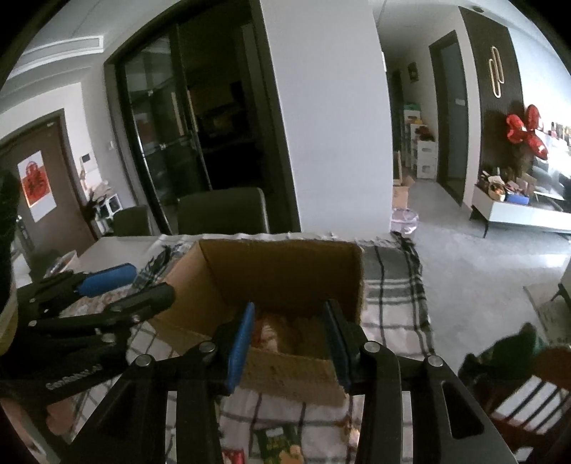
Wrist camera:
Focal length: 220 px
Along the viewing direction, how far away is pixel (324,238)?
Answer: around 53.3 cm
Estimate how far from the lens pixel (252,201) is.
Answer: around 64.3 cm
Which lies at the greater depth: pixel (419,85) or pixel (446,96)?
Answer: pixel (419,85)
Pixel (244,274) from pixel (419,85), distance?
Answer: around 406.4 cm
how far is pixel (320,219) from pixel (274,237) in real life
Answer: around 86.3 cm
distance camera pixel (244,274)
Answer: around 31.8 cm
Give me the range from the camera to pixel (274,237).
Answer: around 58.8 cm
